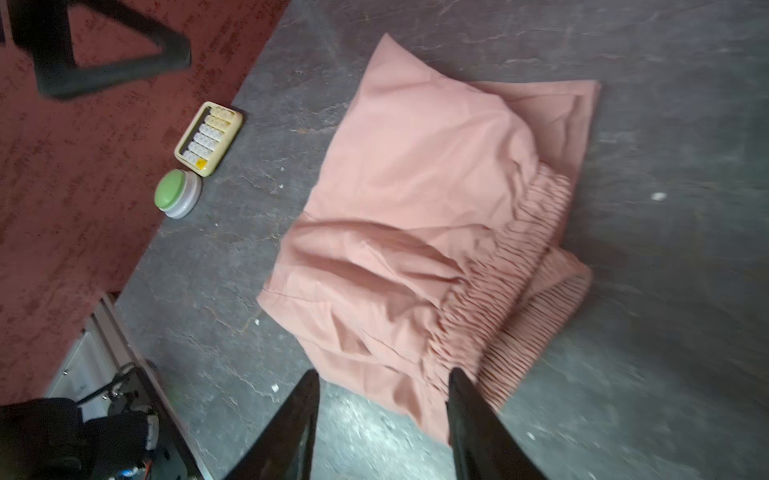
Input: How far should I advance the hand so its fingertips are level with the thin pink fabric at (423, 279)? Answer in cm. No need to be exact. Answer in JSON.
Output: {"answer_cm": 11}
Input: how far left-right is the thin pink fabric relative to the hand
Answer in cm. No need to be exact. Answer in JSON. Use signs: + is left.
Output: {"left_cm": -4}
